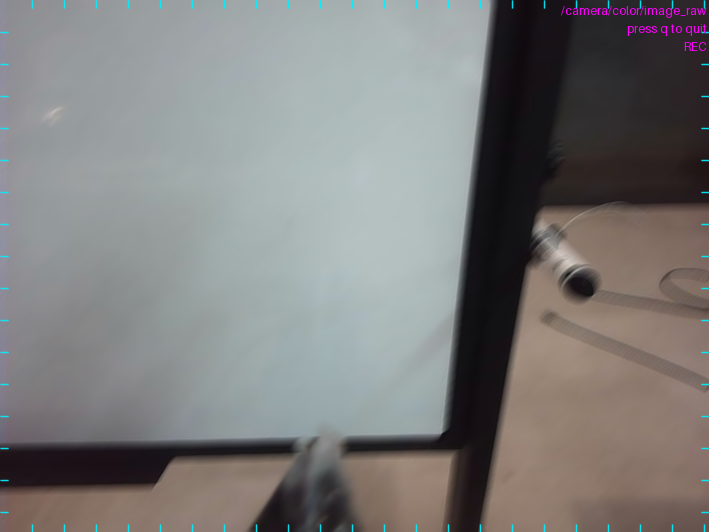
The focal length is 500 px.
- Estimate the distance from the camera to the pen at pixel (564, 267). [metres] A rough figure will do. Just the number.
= 0.27
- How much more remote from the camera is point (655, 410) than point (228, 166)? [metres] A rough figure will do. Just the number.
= 1.04
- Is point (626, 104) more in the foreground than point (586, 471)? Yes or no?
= No.
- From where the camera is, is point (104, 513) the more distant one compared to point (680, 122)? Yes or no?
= No.
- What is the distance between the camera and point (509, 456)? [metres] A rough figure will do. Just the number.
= 1.18
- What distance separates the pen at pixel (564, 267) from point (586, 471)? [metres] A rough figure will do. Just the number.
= 1.07
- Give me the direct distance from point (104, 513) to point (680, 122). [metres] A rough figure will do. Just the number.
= 2.72
